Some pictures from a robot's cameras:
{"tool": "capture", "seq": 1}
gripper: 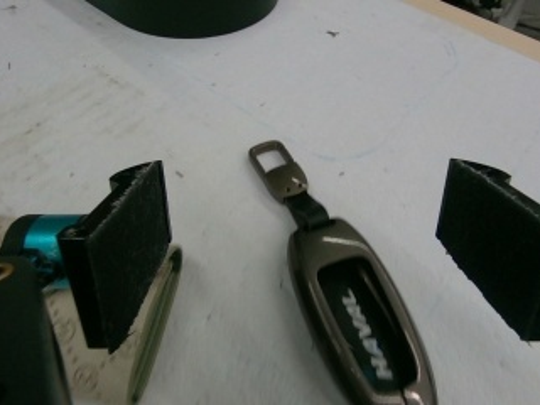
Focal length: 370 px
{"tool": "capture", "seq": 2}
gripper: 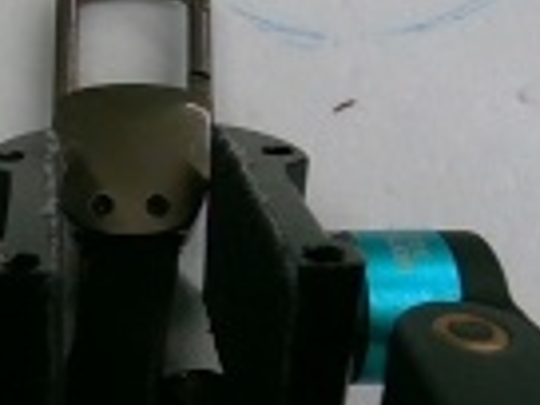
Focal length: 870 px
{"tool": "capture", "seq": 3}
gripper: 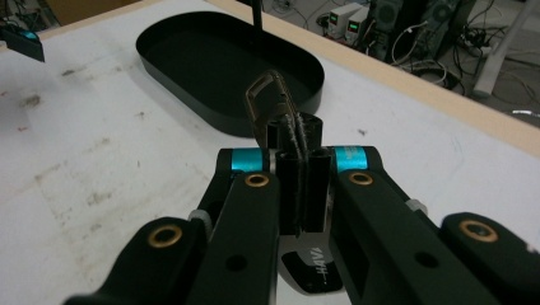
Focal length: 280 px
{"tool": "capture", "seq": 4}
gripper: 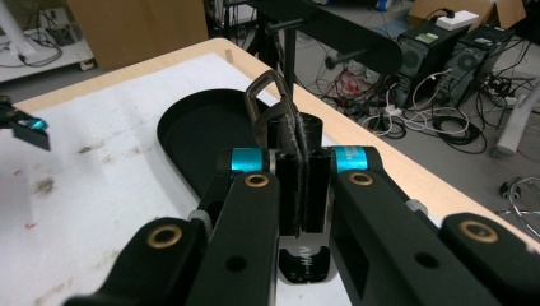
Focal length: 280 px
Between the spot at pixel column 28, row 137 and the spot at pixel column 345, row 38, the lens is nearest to the spot at pixel column 345, row 38.
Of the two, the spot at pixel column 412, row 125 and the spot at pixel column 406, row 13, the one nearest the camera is the spot at pixel column 412, row 125.
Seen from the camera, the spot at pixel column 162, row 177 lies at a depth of 14 in.
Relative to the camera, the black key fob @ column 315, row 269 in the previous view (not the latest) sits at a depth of 4 in.
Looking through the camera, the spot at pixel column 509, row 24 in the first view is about 55 in away.
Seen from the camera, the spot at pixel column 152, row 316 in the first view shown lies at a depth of 6 in.
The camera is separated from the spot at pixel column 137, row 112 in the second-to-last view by 13 in.
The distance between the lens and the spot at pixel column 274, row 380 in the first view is 6 in.
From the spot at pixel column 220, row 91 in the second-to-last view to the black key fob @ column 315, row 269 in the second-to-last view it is 11 in.
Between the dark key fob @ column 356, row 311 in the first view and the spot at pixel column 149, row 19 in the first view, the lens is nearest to the dark key fob @ column 356, row 311 in the first view.
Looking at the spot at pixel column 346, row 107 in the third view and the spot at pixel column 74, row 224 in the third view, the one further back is the spot at pixel column 346, row 107 in the third view.
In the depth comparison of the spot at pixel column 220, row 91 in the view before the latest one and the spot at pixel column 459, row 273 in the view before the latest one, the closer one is the spot at pixel column 459, row 273 in the view before the latest one.
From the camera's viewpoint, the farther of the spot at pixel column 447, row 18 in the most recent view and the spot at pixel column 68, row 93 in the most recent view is the spot at pixel column 447, row 18 in the most recent view.
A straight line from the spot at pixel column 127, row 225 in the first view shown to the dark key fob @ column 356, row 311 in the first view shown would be 4 in long.
